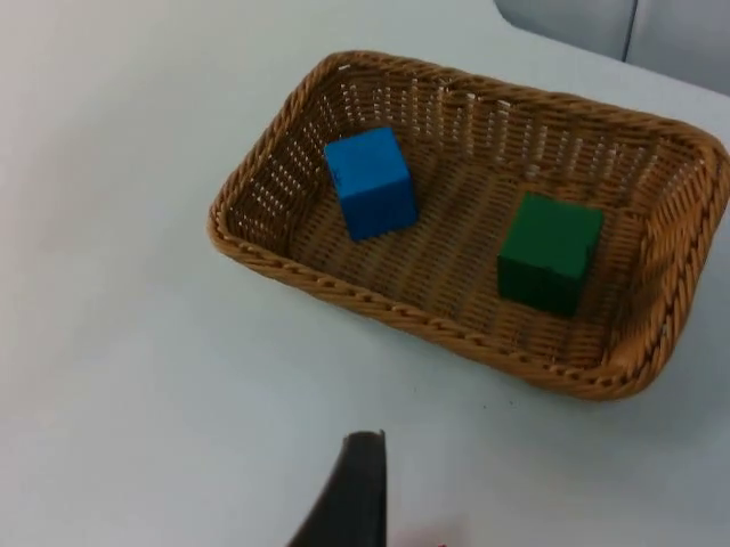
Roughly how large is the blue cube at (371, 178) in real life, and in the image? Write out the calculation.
Physical span ≈ 7.0 cm
Opposite edges: (357, 133), (388, 231)
Span in the image = sqrt((388 - 357)^2 + (231 - 133)^2) = 103 px
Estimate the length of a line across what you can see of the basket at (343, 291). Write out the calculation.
Physical span ≈ 29.2 cm
Opposite edges: (262, 134), (696, 284)
Span in the image = sqrt((696 - 262)^2 + (284 - 134)^2) = 459 px
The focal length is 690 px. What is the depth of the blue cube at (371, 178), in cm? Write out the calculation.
Distance = focal length * physical span / span in the image = 690 * 7.0 / 103 = 46.9 cm
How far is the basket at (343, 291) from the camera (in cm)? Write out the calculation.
Distance = focal length * physical span / span in the image = 690 * 29.2 / 459 = 43.9 cm
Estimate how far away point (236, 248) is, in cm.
43.8
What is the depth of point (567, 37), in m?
0.61
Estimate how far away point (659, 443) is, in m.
0.40
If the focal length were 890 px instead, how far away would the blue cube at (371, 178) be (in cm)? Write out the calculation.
Distance = focal length * physical span / span in the image = 890 * 7.0 / 103 = 60.5 cm
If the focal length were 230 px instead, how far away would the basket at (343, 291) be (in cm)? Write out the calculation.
Distance = focal length * physical span / span in the image = 230 * 29.2 / 459 = 14.6 cm
